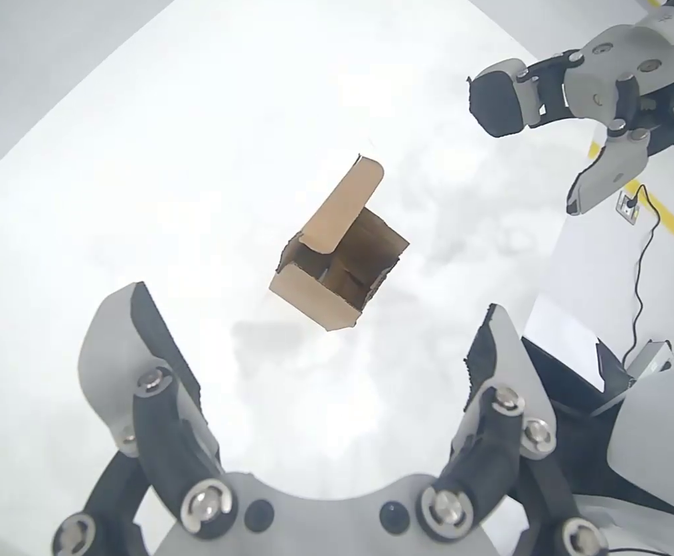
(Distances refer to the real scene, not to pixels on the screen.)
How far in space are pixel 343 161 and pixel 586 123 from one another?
1.496 feet

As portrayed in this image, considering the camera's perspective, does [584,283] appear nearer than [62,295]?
No

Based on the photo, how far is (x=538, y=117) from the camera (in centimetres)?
24.9

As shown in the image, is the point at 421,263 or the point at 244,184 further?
the point at 421,263

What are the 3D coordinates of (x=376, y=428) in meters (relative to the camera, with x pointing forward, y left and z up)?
(0.335, -0.043, -0.162)

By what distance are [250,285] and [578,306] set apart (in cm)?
134.5

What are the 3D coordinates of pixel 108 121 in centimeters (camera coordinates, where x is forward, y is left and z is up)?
(32.4, 24.1, 16.6)

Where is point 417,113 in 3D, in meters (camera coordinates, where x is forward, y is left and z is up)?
(0.435, -0.109, 0.222)

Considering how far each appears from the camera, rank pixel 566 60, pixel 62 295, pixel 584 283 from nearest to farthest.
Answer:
1. pixel 566 60
2. pixel 62 295
3. pixel 584 283

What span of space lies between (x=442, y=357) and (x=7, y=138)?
1.33m

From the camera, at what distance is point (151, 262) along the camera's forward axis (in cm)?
30.8

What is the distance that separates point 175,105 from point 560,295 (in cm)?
135.3

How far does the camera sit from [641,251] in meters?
1.35

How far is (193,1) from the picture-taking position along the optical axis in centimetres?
37.9

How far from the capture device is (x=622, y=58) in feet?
0.60

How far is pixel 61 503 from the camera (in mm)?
245

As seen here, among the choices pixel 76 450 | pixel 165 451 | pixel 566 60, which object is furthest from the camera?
pixel 76 450

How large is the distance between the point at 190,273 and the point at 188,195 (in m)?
0.08

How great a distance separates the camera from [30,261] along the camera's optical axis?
0.915 ft

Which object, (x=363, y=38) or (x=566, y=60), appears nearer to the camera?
(x=566, y=60)

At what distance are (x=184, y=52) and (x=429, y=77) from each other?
0.32 meters

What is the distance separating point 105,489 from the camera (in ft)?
0.23

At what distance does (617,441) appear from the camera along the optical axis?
0.39m
